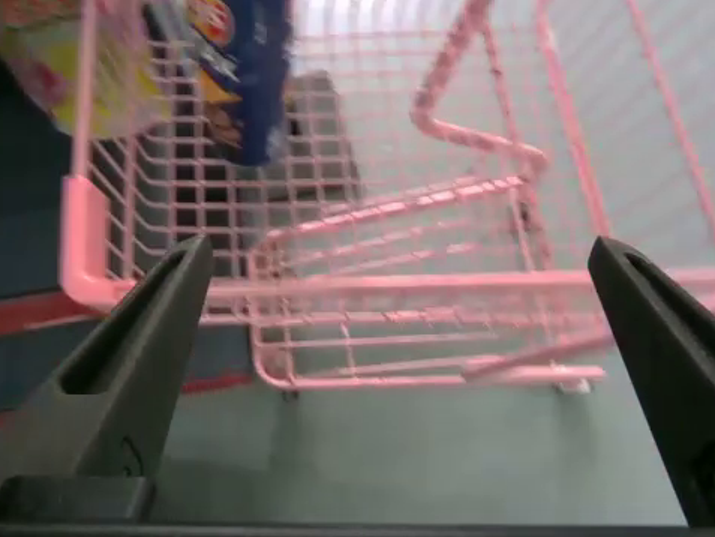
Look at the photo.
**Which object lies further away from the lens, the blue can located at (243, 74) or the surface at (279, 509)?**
surface at (279, 509)

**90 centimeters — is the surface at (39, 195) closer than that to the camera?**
yes

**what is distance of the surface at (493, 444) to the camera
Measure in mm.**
963

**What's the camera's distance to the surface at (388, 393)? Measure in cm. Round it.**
98

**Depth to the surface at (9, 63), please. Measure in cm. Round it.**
48

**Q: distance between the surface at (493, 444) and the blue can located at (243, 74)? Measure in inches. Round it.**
34

